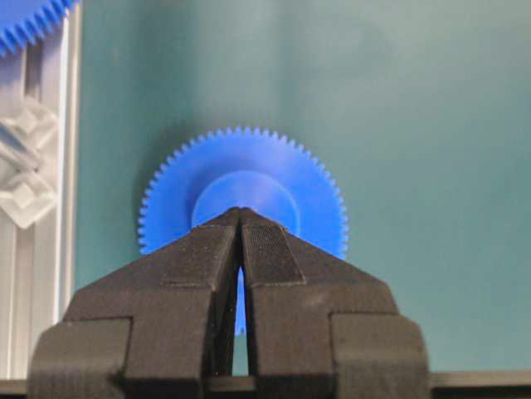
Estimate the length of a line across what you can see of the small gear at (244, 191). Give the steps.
Physical span ≈ 10.0 cm
Endpoints: (146, 189), (339, 194)
Span in the image = sqrt((339 - 146)^2 + (194 - 189)^2) = 193 px
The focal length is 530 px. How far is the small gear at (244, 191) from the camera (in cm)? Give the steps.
Depth = focal length * physical span / span in the image = 530 * 10.0 / 193 = 27.5 cm
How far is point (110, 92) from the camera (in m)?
0.283
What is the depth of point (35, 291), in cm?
23.5
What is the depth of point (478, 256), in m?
0.284
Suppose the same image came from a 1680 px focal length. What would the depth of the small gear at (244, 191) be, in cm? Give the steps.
Depth = focal length * physical span / span in the image = 1680 * 10.0 / 193 = 87.0 cm
